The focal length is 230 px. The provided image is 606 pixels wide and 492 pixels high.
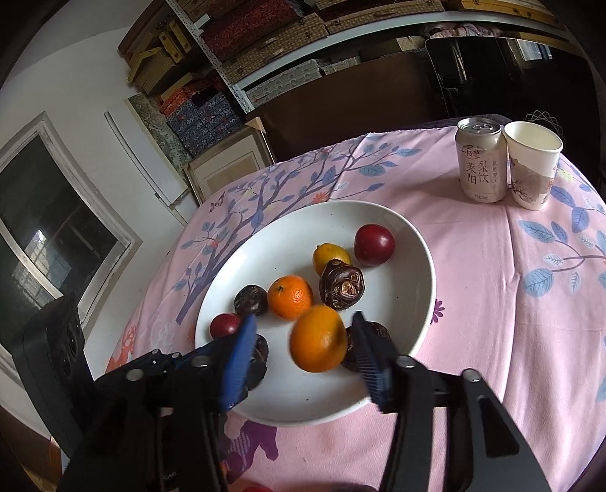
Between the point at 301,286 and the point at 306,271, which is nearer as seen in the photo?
the point at 301,286

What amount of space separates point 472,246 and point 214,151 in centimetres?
135.3

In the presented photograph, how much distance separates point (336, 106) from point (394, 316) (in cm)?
101.0

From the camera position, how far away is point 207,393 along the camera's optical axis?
0.198ft

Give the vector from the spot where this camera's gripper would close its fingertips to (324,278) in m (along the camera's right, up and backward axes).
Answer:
(0.016, 0.019, -0.070)

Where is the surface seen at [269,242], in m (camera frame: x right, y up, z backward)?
(-0.048, 0.021, -0.313)

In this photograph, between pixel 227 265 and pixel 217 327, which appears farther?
pixel 227 265

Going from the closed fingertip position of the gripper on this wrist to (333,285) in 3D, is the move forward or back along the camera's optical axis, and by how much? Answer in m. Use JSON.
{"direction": "forward", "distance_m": 0.066}

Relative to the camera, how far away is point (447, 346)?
149mm

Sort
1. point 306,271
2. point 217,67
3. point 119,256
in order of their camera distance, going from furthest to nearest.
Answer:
point 119,256, point 217,67, point 306,271

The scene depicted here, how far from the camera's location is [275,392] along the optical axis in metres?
0.18

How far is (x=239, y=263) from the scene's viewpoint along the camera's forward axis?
0.31m

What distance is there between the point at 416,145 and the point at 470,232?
0.747ft

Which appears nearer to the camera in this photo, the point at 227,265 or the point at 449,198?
the point at 449,198

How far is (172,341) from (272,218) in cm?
27.2

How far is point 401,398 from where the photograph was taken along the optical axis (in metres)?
0.06

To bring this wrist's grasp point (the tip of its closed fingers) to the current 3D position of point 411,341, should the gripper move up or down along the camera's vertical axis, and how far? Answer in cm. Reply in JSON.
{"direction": "down", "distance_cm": 2.1}

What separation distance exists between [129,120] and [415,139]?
61.20 inches

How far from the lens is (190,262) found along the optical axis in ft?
1.46

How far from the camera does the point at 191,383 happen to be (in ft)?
0.20

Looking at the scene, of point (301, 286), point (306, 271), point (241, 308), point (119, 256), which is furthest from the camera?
point (119, 256)

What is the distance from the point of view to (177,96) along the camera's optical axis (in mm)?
1057

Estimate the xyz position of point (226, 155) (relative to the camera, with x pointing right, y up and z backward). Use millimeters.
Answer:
(-438, 575, -1170)

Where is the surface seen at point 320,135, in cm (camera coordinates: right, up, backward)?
(7.4, 58.4, -100.4)

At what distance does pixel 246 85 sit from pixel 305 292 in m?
1.17

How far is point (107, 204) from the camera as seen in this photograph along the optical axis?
94.0 cm

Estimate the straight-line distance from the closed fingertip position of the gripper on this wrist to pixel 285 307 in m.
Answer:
0.08
